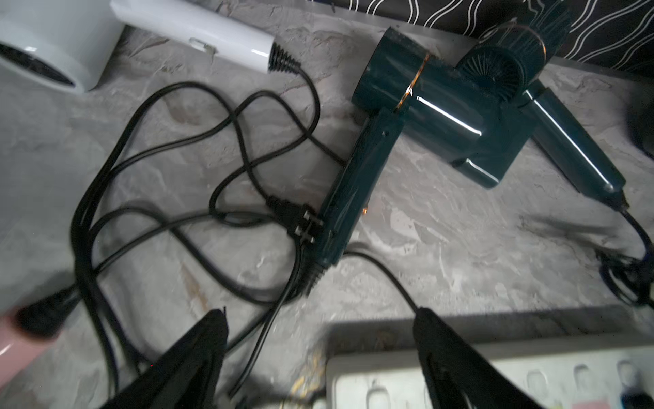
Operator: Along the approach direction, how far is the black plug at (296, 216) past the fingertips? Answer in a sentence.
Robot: To be level with the black plug at (296, 216), the gripper must still advance 84 millimetres.
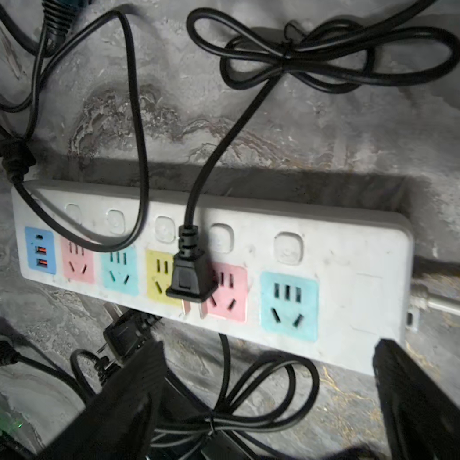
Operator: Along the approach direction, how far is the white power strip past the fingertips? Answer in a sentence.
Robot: To be level with the white power strip, the gripper must still advance 63 millimetres.
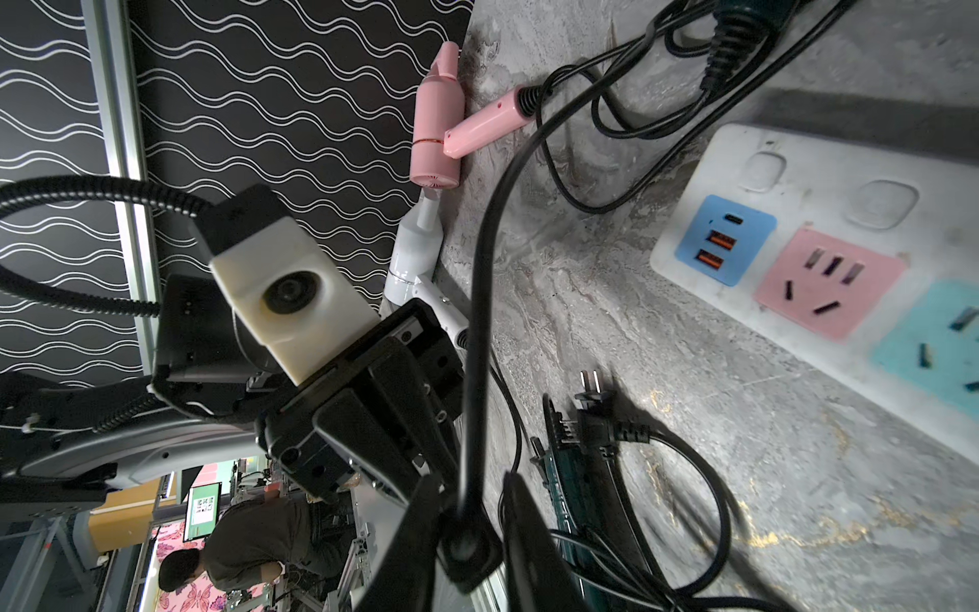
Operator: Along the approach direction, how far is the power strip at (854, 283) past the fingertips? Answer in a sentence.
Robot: To be level with the power strip, the gripper must still advance 58 millimetres.
